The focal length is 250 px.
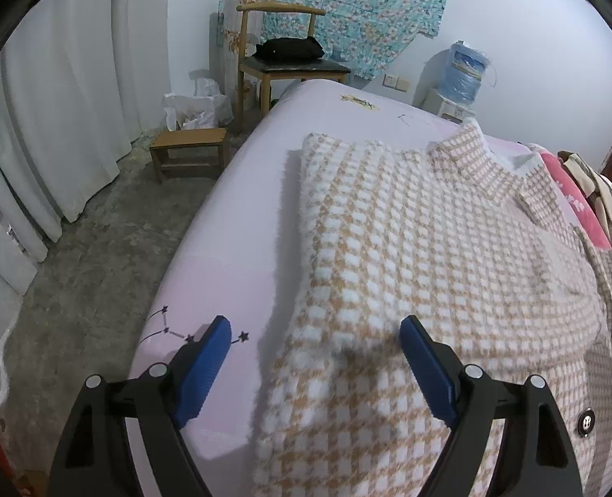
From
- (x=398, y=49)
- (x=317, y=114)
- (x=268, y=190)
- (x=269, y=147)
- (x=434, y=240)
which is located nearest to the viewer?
(x=434, y=240)

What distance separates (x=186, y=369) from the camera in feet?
0.232

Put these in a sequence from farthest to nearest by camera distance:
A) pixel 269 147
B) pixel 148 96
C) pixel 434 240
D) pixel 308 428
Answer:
pixel 148 96 > pixel 269 147 > pixel 434 240 > pixel 308 428

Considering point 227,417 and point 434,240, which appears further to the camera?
point 434,240

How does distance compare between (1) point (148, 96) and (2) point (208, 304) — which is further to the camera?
(1) point (148, 96)

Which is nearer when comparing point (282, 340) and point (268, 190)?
point (282, 340)

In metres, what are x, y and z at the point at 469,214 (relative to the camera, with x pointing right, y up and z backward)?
(0.148, 0.032, -0.191)

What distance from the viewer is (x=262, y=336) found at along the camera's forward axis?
0.130m

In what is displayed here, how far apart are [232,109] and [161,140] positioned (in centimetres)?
61.1

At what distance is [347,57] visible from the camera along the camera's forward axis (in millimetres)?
1164

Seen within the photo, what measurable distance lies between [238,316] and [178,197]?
85.3 cm

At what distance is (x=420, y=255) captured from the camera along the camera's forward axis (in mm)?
151

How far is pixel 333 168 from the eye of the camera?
0.173 meters

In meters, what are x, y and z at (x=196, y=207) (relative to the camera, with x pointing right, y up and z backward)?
(-0.386, 0.144, -0.810)

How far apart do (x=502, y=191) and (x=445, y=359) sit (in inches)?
9.98

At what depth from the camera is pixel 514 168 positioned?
0.254 metres

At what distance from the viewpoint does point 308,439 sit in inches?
3.56

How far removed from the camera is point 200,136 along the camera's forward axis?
2.604 ft

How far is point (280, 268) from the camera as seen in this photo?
0.511 feet

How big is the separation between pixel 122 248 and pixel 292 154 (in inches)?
29.60

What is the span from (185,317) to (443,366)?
12.8 centimetres

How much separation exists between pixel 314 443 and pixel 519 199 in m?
0.343

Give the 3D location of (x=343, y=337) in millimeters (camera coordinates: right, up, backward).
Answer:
(17, -41, -109)
